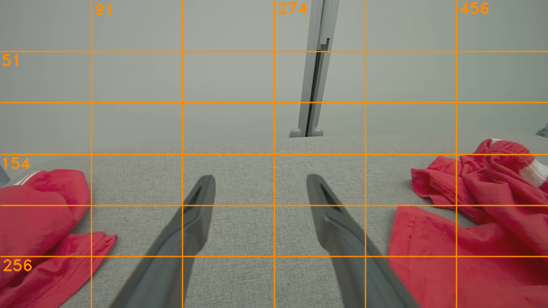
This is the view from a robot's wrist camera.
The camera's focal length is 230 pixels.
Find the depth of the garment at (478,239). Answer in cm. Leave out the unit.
19.8

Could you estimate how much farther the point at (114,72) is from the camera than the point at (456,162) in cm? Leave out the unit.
29.6

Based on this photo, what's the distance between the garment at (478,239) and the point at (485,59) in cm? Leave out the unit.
82.4

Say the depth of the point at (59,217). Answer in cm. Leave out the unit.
18.6

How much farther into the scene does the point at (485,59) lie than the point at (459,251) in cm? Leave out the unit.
54.0

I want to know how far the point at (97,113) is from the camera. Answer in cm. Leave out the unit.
63.7

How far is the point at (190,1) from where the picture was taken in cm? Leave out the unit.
55.0

